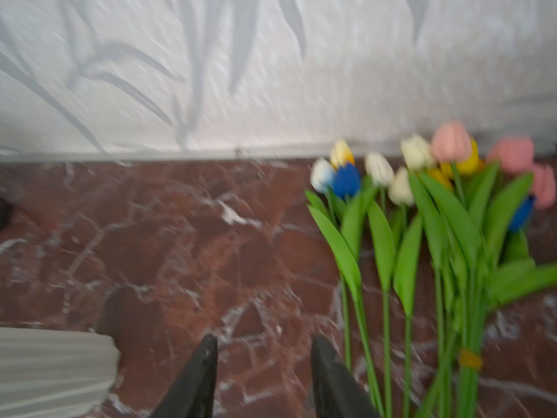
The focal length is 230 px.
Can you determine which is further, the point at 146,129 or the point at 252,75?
the point at 146,129

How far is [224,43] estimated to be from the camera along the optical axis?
294 millimetres

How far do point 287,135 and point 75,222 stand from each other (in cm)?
41.0

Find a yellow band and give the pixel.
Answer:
[471, 358]

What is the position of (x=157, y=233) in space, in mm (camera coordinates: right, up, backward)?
(-196, -37, -365)

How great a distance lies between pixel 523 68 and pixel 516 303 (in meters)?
0.246

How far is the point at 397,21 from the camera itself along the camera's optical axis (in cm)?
26.3

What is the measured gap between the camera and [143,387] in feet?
0.893

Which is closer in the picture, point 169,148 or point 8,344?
point 8,344

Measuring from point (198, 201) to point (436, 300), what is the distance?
34.4cm

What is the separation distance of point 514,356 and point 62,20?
2.051ft

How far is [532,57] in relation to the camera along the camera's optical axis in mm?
283

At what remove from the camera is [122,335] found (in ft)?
0.993

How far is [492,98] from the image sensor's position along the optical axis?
1.066 feet

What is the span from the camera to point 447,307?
10.34 inches

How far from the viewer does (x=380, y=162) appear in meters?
0.322

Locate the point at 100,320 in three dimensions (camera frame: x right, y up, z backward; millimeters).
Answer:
(-254, -149, -315)

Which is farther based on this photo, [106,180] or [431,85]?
[106,180]
